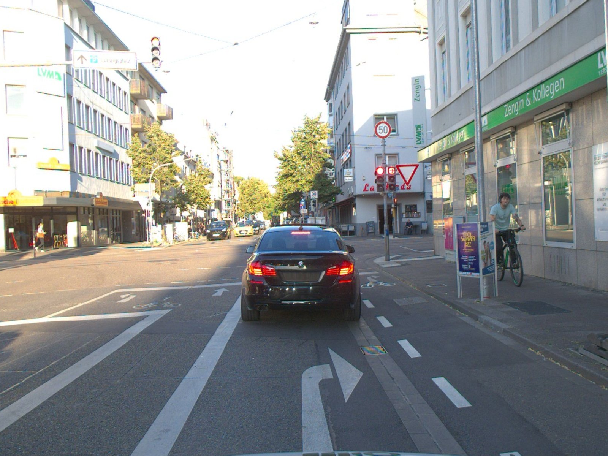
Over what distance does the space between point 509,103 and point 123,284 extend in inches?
404

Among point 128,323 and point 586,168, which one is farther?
point 586,168

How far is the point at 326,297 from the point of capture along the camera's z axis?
28.8ft

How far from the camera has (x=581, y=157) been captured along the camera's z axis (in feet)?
36.1

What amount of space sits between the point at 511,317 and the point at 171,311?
583 cm

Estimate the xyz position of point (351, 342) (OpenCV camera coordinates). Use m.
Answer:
(0.63, 1.45, 8.14)

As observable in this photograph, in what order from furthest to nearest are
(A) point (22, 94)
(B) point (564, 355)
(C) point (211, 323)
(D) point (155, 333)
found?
1. (A) point (22, 94)
2. (C) point (211, 323)
3. (D) point (155, 333)
4. (B) point (564, 355)

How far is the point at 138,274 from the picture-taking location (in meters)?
18.7

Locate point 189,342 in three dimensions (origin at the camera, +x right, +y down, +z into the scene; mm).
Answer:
(-1502, 1427, 8103)

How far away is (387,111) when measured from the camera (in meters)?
50.1

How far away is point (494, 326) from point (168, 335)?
445 centimetres

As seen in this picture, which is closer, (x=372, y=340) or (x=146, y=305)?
(x=372, y=340)

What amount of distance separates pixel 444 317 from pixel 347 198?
4940cm

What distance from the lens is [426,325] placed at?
869cm

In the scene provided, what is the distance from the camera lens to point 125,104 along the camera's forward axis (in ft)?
183

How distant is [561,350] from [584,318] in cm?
195

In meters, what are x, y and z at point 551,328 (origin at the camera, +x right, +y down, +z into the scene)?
(3.02, 1.16, 7.40)

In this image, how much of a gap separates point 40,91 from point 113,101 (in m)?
13.2

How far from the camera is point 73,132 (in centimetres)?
4138

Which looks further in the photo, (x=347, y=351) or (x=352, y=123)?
(x=352, y=123)

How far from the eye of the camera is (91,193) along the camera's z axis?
4461cm

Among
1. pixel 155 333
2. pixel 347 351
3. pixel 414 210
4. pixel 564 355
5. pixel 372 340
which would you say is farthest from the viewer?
pixel 414 210

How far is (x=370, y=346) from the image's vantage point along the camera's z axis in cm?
780
